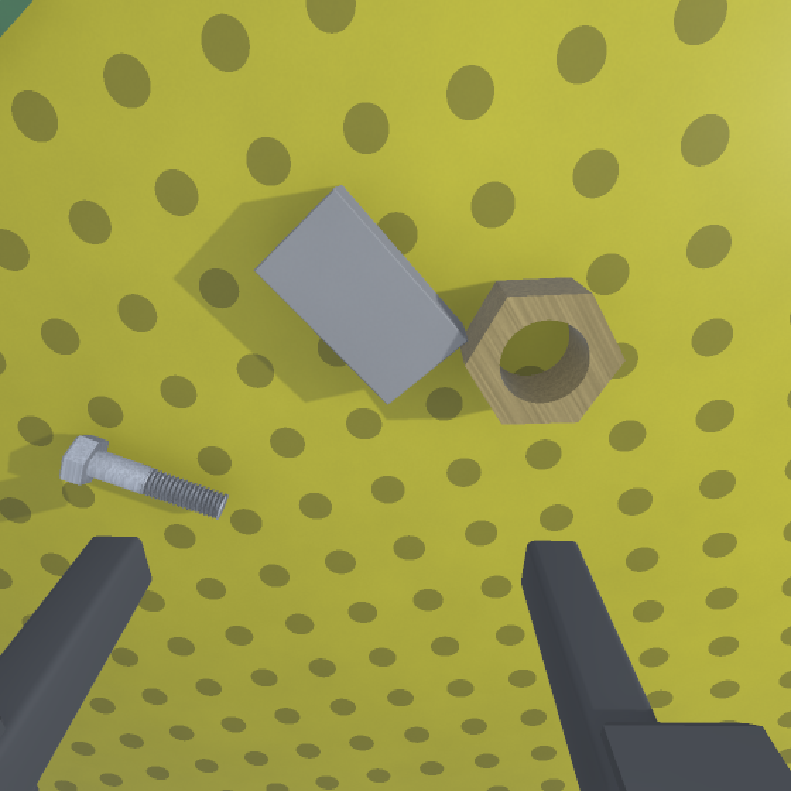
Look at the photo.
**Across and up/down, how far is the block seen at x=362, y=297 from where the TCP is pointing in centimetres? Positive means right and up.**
+0.2, +3.3

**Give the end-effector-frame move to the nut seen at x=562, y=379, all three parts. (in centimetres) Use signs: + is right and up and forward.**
+6.2, +0.7, +6.7

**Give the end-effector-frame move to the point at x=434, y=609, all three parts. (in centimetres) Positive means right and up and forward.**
+2.7, -10.3, +7.7

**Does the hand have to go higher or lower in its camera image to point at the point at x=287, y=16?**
up

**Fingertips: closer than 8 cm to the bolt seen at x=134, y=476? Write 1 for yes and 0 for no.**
0

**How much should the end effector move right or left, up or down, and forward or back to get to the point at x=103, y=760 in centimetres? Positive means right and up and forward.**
-14.3, -22.0, +8.1

